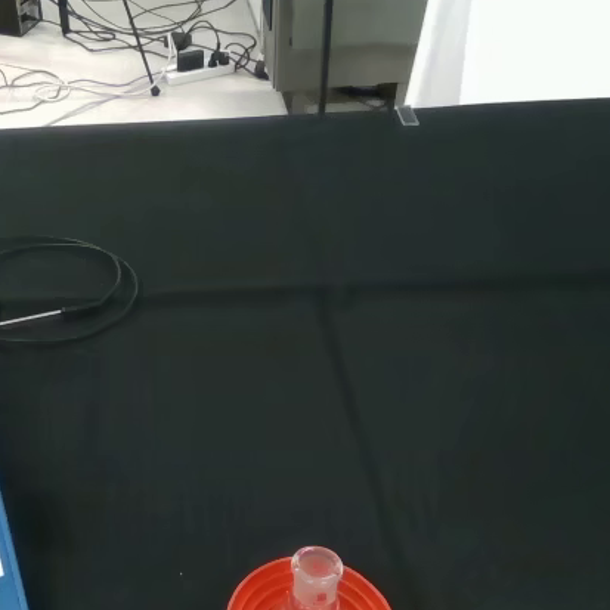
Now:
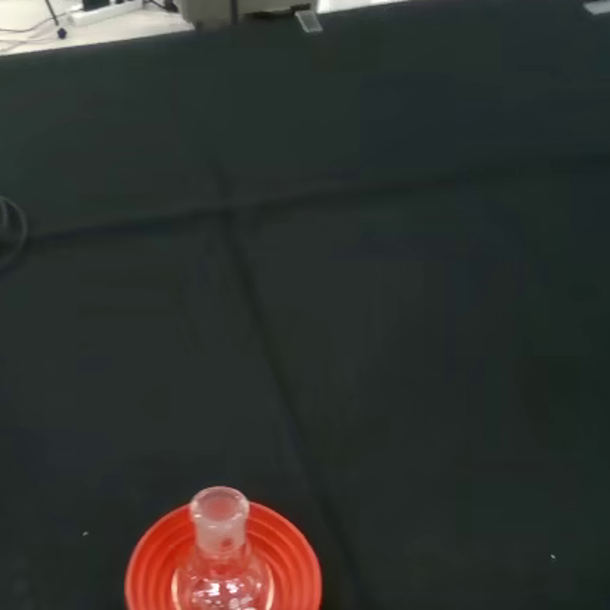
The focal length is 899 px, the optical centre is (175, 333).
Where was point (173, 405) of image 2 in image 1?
[265, 465]
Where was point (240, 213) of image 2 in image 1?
[334, 293]
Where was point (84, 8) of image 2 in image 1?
[179, 68]
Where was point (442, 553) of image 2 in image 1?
out of view
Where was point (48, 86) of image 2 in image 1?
[162, 157]
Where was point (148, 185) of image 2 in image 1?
[250, 258]
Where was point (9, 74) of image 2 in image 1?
[128, 142]
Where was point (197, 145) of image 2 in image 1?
[297, 225]
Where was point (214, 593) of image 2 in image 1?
out of view
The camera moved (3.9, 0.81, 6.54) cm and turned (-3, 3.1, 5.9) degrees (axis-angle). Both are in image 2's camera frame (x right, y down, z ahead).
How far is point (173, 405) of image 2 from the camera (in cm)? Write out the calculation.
Match in image 1: (265, 465)
Lens distortion: small
Corrected for the turn = (265, 465) rotated by (3, -3.1, -5.9) degrees = (226, 410)
Parallax in x = 226 - 173 = 53 px
Pixels from centre = 226 - 175 = 51 px
Depth = (focal length · move right - pixels from centre · move ahead) / parallax = (899 · 3.9 - 51 · 6.54) / 53 = (3506.1 - 333.54) / 53 = 3172.56 / 53 = 59.9 cm
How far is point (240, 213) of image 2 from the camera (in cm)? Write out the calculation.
Match in image 1: (334, 293)
Lens distortion: small
Corrected for the turn = (334, 293) rotated by (3, -3.1, -5.9) degrees = (278, 233)
Parallax in x = 278 - 240 = 38 px
Pixels from centre = 278 - 175 = 103 px
Depth = (focal length · move right - pixels from centre · move ahead) / parallax = (899 · 3.9 - 103 · 6.54) / 38 = (3506.1 - 673.62) / 38 = 2832.48 / 38 = 74.5 cm
